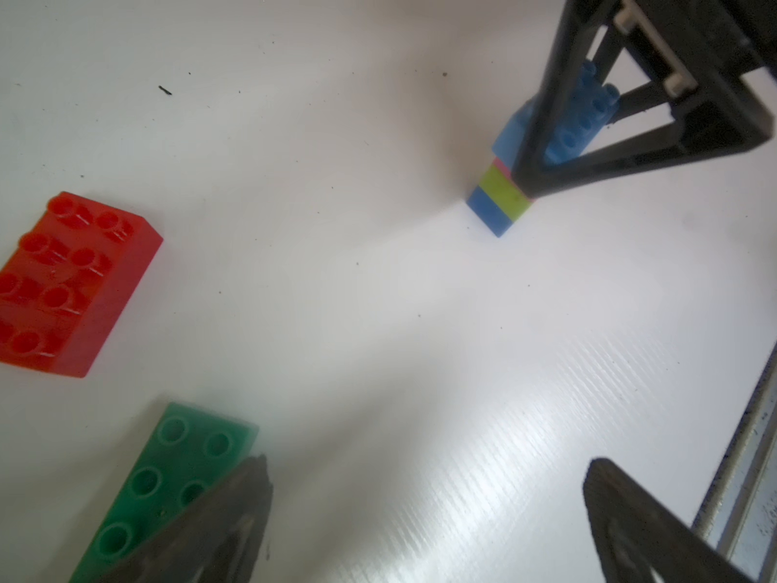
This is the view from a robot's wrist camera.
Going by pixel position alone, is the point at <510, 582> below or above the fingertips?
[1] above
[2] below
[2]

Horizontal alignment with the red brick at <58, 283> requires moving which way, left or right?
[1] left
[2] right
[1]

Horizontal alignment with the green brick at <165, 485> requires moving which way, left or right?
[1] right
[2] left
[2]

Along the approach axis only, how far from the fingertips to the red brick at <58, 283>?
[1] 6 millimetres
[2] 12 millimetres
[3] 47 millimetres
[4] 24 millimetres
[3]

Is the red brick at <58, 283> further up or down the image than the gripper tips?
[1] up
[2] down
[1]

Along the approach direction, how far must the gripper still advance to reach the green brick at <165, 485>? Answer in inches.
0.4 inches

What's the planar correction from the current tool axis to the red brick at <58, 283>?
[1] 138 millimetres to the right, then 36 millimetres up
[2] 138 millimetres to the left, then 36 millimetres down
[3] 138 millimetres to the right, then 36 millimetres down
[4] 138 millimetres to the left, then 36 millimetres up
[4]

